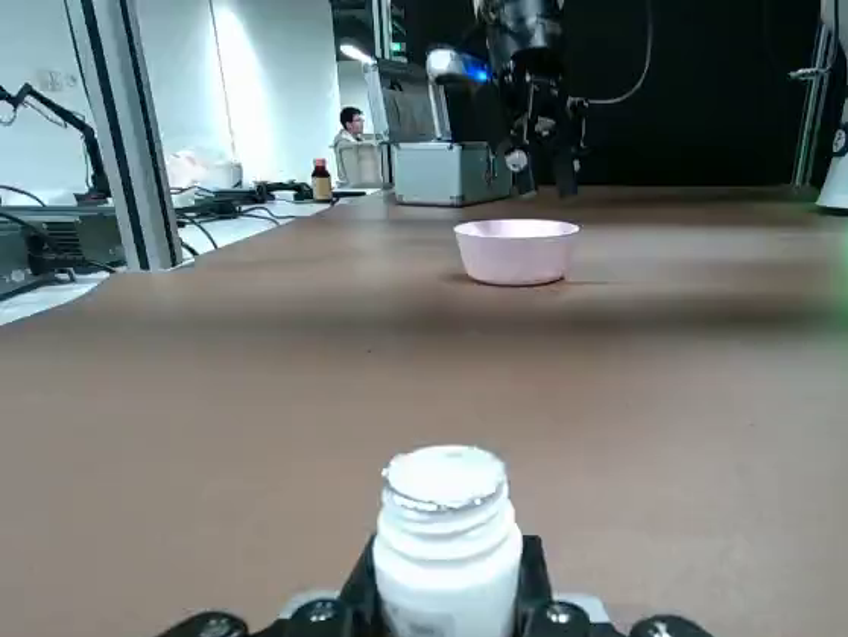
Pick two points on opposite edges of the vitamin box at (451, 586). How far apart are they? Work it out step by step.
Actual size ≈ 2.9 cm
Opposite edges: (377, 586), (517, 586)
Size in pixels = 517 − 377 = 140 px
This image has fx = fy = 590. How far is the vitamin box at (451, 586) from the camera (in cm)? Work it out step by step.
Depth = focal length × actual size ÷ size in pixels = 590 × 2.9 ÷ 140 = 12.2 cm
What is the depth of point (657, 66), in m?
1.541
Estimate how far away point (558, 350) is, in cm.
37.9
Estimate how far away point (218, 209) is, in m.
1.148
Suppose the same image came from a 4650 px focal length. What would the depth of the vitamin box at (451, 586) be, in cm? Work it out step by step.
Depth = focal length × actual size ÷ size in pixels = 4650 × 2.9 ÷ 140 = 96.3 cm
